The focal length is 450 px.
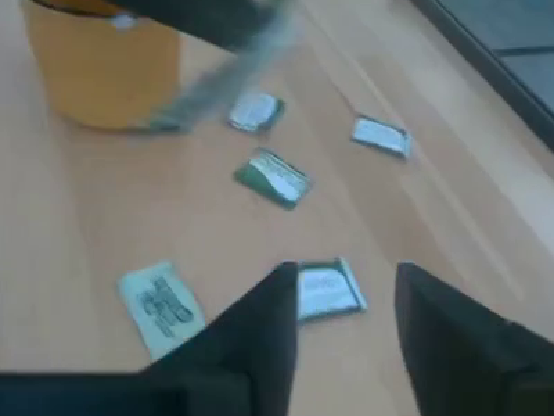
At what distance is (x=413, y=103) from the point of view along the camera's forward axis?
17.52 inches

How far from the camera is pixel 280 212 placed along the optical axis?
323 mm

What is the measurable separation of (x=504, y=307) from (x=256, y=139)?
0.224 m

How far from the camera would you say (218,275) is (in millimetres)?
281

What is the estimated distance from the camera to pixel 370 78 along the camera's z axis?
458 millimetres

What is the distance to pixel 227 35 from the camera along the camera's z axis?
0.321 ft

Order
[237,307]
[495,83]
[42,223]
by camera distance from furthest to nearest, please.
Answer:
[495,83]
[42,223]
[237,307]

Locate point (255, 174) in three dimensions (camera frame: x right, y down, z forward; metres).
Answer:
(-0.015, -0.025, 0.339)

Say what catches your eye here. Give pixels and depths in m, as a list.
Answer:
- mug [104,54]: 0.288 m
- sachet [326,293]: 0.286 m

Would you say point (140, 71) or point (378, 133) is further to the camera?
point (378, 133)

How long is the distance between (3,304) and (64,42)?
157 mm

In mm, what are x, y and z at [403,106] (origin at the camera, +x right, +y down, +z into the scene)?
(125, -100, 440)

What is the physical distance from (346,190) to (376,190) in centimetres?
2.5

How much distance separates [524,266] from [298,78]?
258 mm

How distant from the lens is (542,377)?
0.055 meters

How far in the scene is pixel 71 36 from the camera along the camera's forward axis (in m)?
0.278

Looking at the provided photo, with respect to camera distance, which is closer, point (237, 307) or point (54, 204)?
point (237, 307)

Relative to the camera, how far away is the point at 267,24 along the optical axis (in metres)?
0.097
